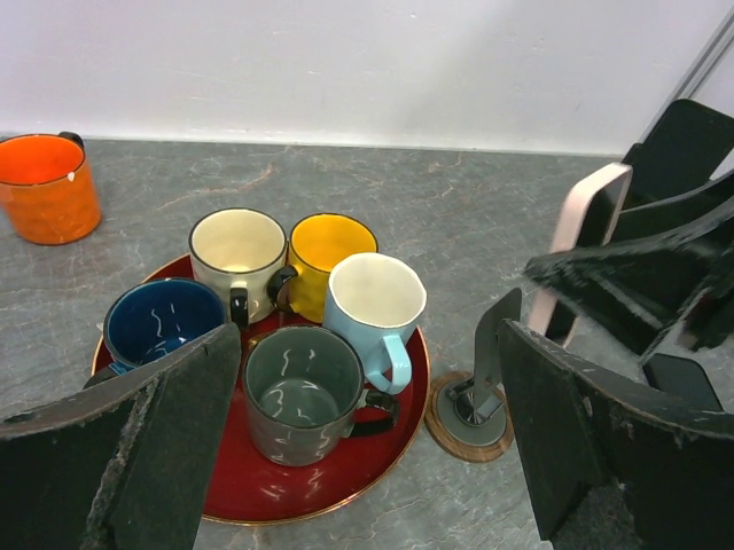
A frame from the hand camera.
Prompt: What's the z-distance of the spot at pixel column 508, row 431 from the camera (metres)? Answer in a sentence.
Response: The camera is 0.430 m from the spot at pixel column 508, row 431.

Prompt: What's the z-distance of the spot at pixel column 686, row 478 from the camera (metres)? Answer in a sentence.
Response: The camera is 0.060 m from the spot at pixel column 686, row 478.

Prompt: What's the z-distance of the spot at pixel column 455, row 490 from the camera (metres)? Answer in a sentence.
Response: The camera is 0.391 m from the spot at pixel column 455, row 490.

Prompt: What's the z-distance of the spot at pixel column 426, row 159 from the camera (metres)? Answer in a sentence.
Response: The camera is 0.755 m from the spot at pixel column 426, row 159.

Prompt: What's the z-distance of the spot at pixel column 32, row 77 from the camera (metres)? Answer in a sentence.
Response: The camera is 0.575 m from the spot at pixel column 32, row 77.

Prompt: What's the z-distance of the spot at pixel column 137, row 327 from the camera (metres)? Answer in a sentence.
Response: The camera is 0.367 m from the spot at pixel column 137, row 327.

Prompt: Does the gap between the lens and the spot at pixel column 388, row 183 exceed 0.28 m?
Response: yep

